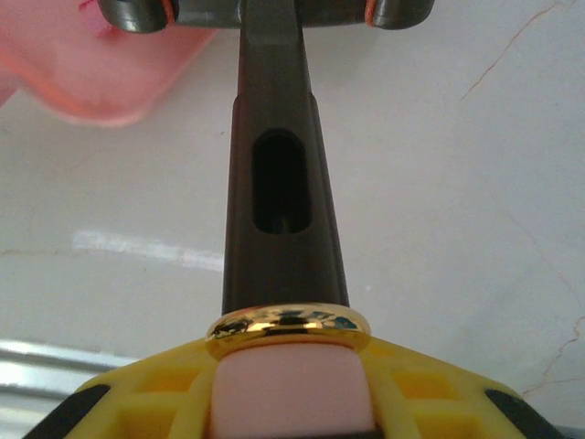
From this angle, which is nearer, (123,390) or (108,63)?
(123,390)

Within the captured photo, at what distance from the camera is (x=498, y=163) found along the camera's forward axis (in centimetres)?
22.4

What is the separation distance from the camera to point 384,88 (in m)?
0.21

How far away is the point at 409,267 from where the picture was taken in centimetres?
24.0

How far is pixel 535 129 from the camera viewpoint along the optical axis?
0.719 ft

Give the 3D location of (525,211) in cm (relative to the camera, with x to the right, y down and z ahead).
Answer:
(15.2, -0.5, 23.1)

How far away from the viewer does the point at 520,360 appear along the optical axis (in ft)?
0.84

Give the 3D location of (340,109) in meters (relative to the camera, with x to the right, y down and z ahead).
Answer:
(0.030, -0.066, 0.216)

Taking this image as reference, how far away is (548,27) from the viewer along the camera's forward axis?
0.21 metres

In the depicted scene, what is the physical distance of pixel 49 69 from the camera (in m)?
0.20

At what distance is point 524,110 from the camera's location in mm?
216

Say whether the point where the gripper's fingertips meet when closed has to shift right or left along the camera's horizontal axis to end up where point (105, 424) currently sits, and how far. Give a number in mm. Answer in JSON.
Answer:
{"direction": "left", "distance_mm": 29}

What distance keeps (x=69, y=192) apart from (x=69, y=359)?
4.90 inches

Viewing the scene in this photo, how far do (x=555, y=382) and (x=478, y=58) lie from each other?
23.6cm

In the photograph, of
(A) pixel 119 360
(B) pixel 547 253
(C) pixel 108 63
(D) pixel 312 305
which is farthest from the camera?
(A) pixel 119 360

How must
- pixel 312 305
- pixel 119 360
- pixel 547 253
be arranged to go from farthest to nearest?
pixel 119 360 > pixel 547 253 > pixel 312 305

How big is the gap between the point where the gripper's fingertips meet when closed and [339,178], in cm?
14.8

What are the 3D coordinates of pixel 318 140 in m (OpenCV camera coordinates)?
(0.007, -0.019, 0.087)

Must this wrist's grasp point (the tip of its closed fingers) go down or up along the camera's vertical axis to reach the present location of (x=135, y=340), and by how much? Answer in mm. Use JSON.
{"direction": "down", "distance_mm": 52}

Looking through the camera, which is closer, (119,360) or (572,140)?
(572,140)

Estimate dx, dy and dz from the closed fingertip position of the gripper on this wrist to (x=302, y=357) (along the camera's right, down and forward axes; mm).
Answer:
(0, -12, -38)

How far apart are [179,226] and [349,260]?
11.4cm

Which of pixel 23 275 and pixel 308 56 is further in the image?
pixel 23 275

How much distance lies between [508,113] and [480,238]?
0.08 m

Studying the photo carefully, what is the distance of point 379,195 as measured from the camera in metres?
0.23

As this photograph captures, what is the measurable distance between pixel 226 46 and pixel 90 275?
17.4 cm

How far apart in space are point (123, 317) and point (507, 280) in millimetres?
266
